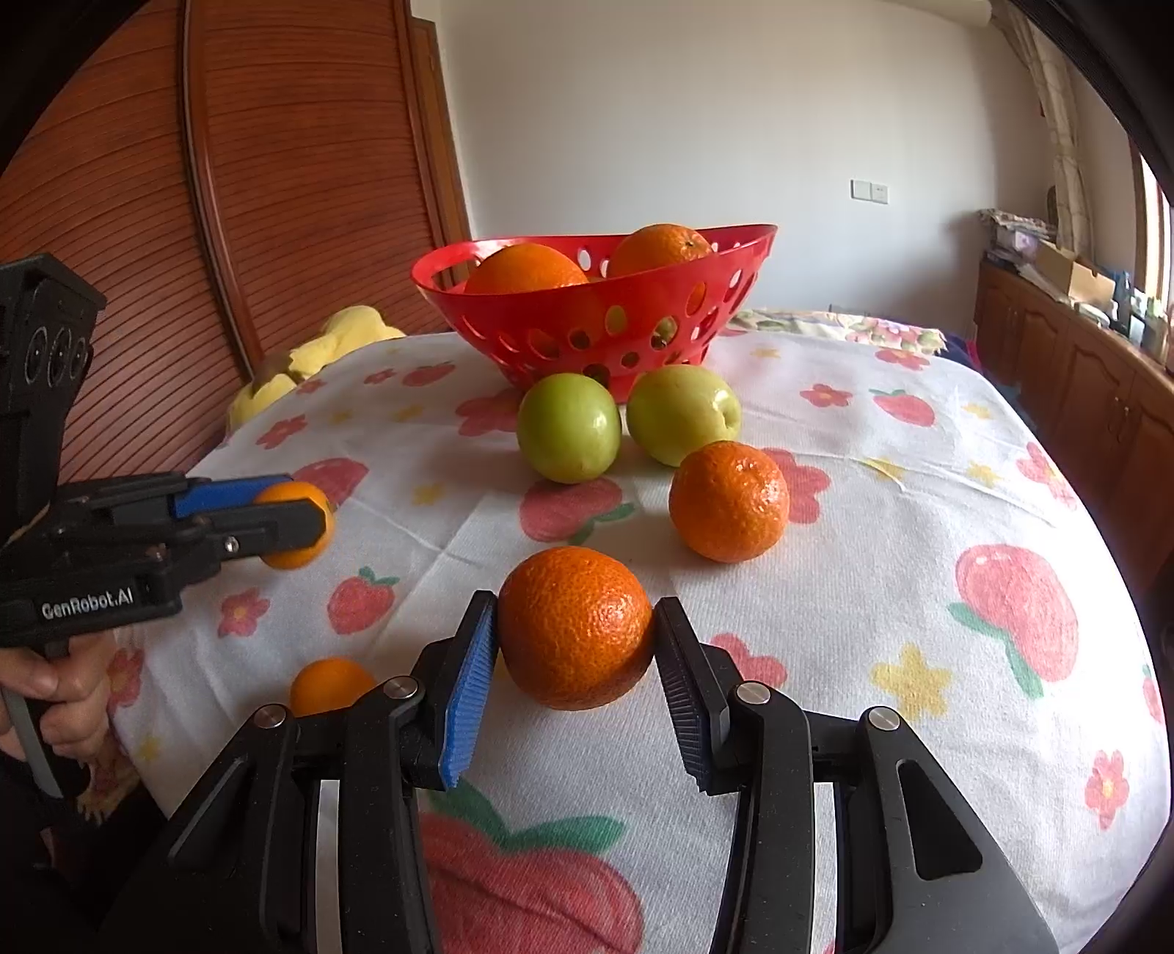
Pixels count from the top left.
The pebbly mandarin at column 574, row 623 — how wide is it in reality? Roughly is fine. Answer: 4 cm.
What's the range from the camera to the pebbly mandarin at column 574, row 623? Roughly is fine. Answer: 10 cm.
